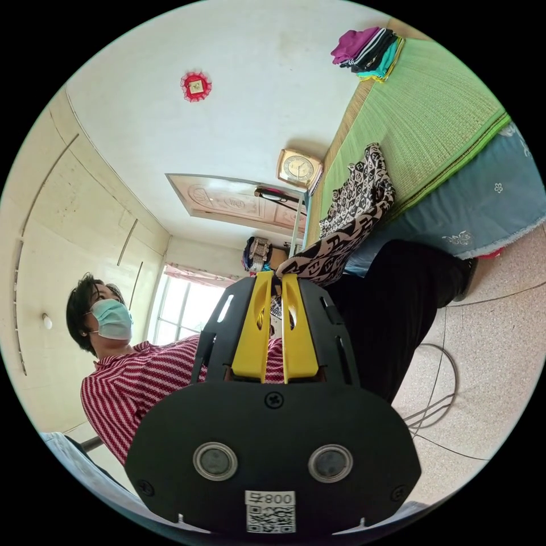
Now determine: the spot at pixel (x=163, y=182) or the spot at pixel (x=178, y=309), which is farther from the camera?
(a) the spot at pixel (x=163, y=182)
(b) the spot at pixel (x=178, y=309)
b
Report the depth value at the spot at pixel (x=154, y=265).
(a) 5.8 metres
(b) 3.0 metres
b
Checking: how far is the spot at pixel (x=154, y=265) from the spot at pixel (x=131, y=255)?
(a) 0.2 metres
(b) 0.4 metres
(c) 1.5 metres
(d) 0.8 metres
d
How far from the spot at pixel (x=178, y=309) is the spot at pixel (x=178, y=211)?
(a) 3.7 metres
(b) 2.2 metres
b
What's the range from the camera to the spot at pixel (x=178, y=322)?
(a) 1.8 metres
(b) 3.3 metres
b
